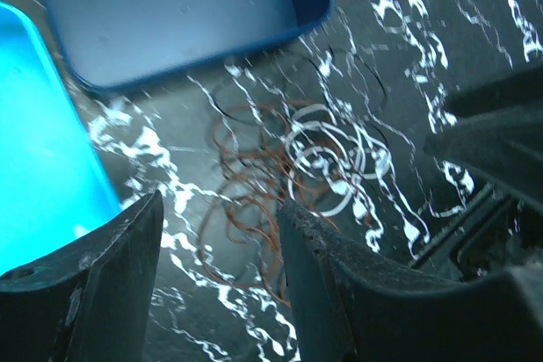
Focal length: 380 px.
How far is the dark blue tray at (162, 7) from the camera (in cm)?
26.8
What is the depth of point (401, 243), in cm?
35.5
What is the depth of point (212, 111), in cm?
30.1
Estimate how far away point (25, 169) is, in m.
0.26
